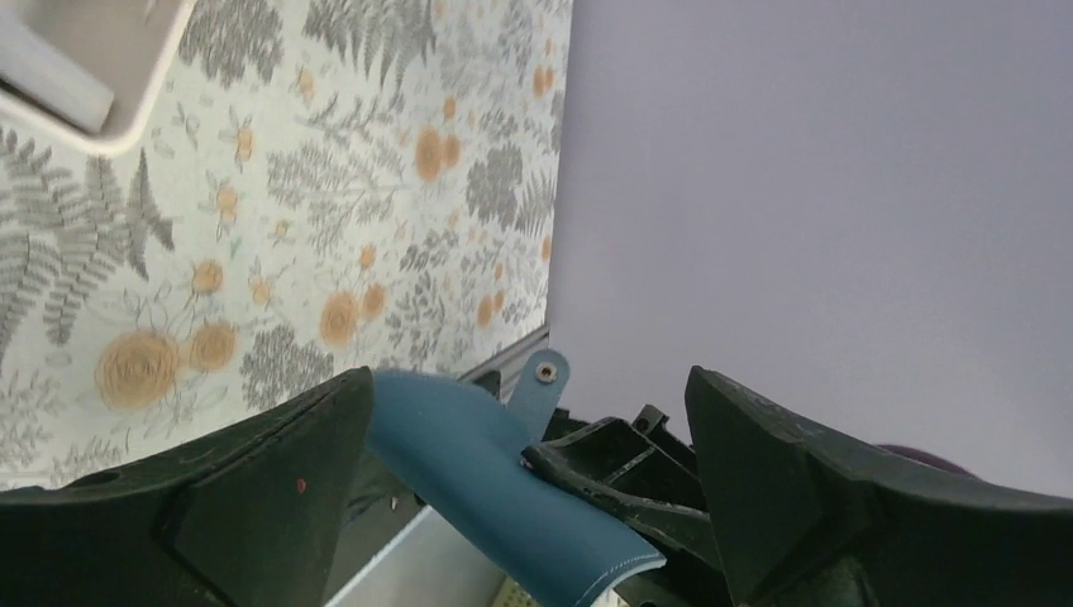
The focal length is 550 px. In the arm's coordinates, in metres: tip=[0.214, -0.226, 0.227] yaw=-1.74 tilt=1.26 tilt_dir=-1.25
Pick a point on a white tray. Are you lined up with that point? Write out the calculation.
White tray: pixel (117, 34)
Where the gripper would land if lowered straight down: (24, 282)
Offset right in the picture ≈ 0.027 m
Offset up in the picture ≈ 0.090 m
Picture right, in the arm's axes = (cos(yaw), sin(yaw)) = (cos(-1.74), sin(-1.74)) = (-0.168, -0.986)
Picture up, in the arm's axes = (-sin(yaw), cos(yaw)) = (0.986, -0.168)
Move = offset right × picture right + offset up × picture up = 0.027 × (-0.168, -0.986) + 0.090 × (0.986, -0.168) = (0.084, -0.042) m
Goal = tip + move = (0.214, -0.226) + (0.084, -0.042) = (0.298, -0.268) m
Length of the move = √(0.084² + (-0.042)²) = 0.094 m
Lined up (within 0.02 m)? 0.094 ≥ 0.02, so no
